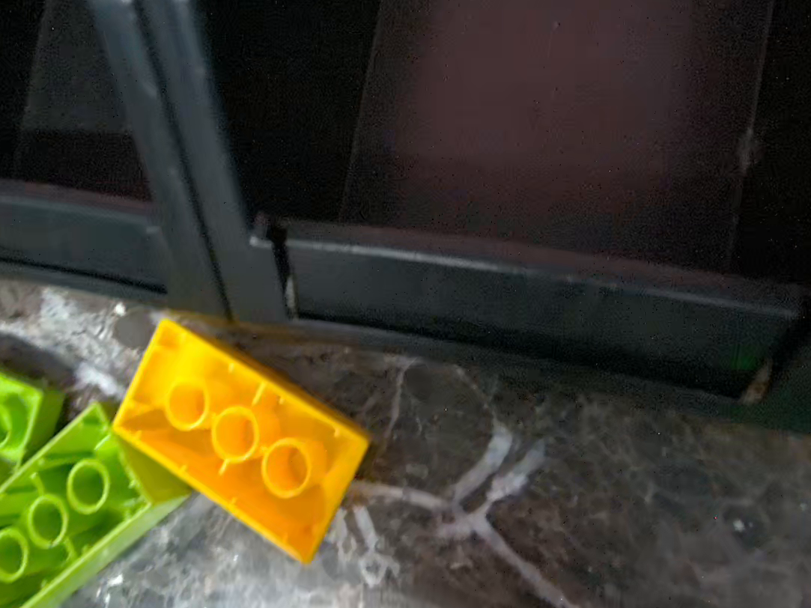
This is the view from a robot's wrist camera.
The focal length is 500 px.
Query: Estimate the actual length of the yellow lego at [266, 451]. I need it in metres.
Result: 0.064 m
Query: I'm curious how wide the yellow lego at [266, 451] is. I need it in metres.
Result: 0.034 m
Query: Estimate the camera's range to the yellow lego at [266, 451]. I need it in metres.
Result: 0.126 m
